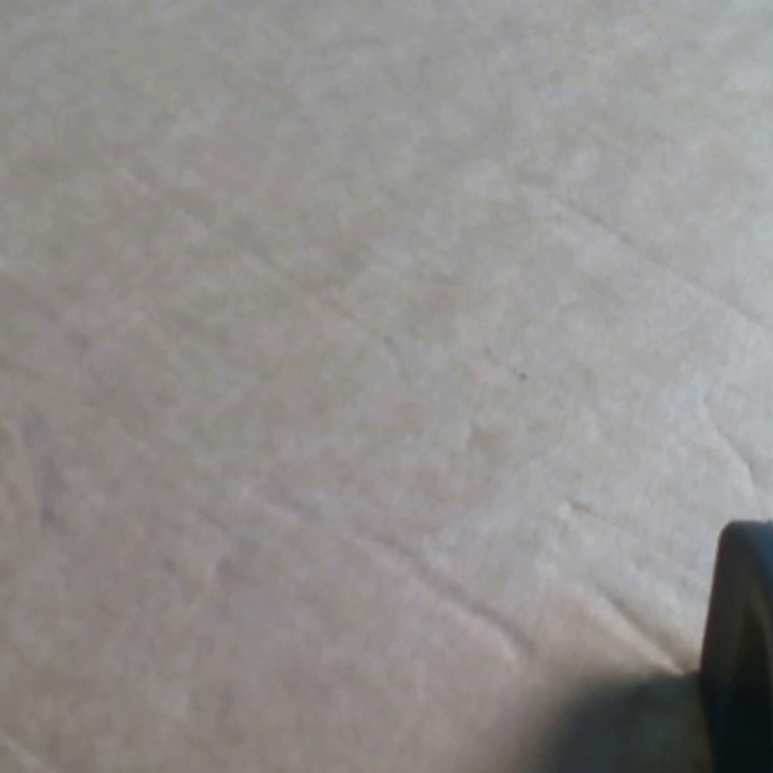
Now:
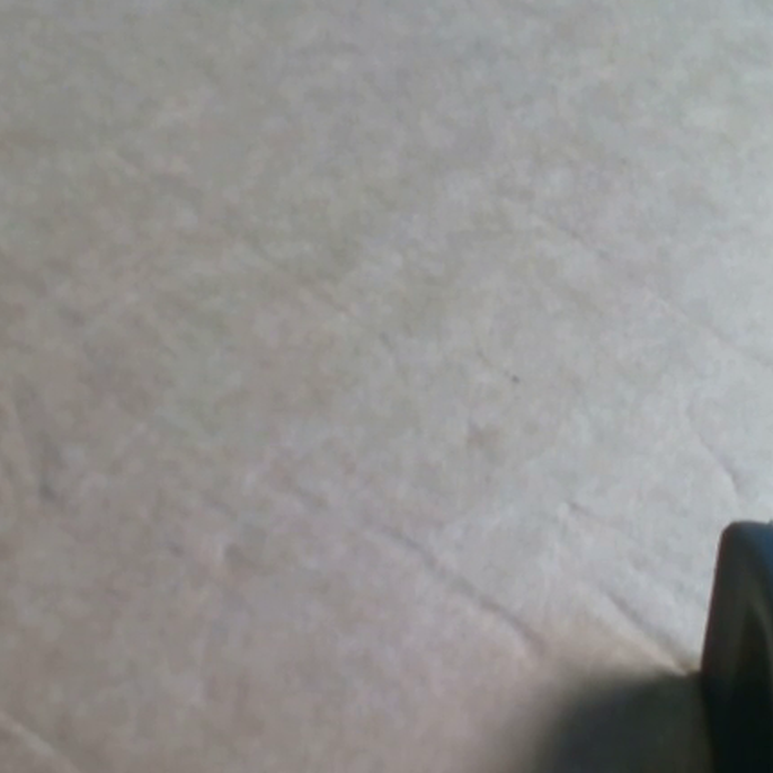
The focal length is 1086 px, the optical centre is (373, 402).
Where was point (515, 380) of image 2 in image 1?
[522, 377]
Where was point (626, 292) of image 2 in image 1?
[648, 276]
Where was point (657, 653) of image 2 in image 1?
[653, 652]
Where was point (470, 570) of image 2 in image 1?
[462, 575]
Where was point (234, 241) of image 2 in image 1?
[241, 252]
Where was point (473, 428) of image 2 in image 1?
[476, 430]
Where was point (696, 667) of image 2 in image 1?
[695, 666]
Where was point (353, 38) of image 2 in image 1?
[374, 29]
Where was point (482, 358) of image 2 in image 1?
[489, 356]
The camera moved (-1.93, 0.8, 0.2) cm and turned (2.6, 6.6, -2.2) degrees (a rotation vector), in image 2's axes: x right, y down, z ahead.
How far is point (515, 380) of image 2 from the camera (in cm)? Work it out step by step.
In image 1: (522, 377)
Lens distortion: small
With the camera's turn undone = (522, 377) rotated by (-2.6, -6.6, 2.2) degrees = (396, 430)
Disparity in x = 396 - 515 = -119 px
Pixels from centre = 396 - 373 = 23 px
Depth = (focal length · move right - pixels from centre · move ahead) / disparity = (1086 · (-1.93) - 23 · 0.2) / (-119) = (-2095.98 - 4.6) / (-119) = -2100.58 / (-119) = 17.7 cm
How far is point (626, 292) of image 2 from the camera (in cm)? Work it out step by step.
In image 1: (648, 276)
Lens distortion: small
With the camera's turn undone = (648, 276) rotated by (-2.6, -6.6, 2.2) degrees = (521, 336)
Disparity in x = 521 - 626 = -105 px
Pixels from centre = 521 - 373 = 148 px
Depth = (focal length · move right - pixels from centre · move ahead) / disparity = (1086 · (-1.93) - 148 · 0.2) / (-105) = (-2095.98 - 29.6) / (-105) = -2125.58 / (-105) = 20.2 cm
